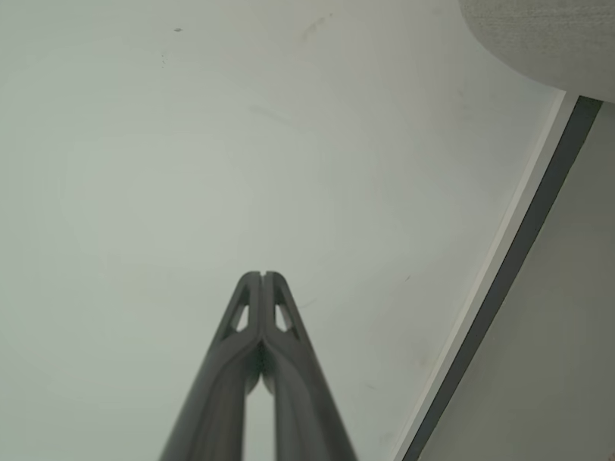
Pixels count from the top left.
What's the depth to point (10, 98)? I need it in centimeters. Tell me briefly. -> 45.1 cm from the camera.
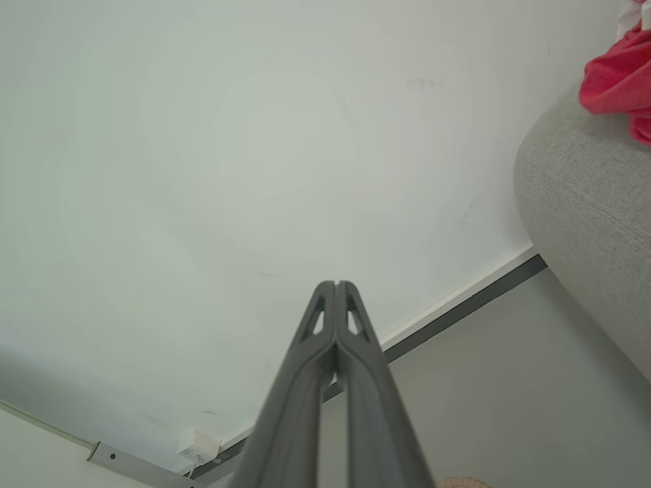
What's the depth to point (184, 64)? I need it in centimeters. Tell me briefly. -> 48.8 cm from the camera.
